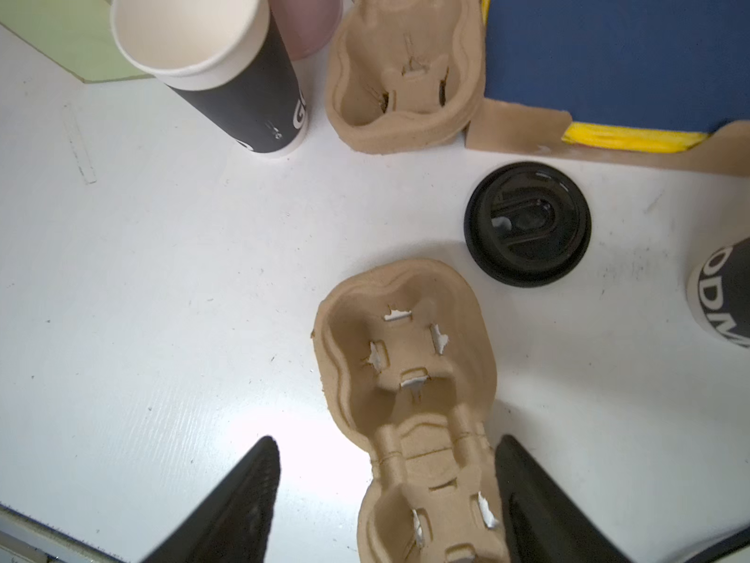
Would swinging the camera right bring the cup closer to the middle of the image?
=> no
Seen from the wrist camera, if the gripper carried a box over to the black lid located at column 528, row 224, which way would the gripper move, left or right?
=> right
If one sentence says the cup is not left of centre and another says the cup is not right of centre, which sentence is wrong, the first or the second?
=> the first
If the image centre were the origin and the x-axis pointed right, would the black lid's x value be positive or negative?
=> positive
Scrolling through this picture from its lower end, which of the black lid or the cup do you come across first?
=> the black lid
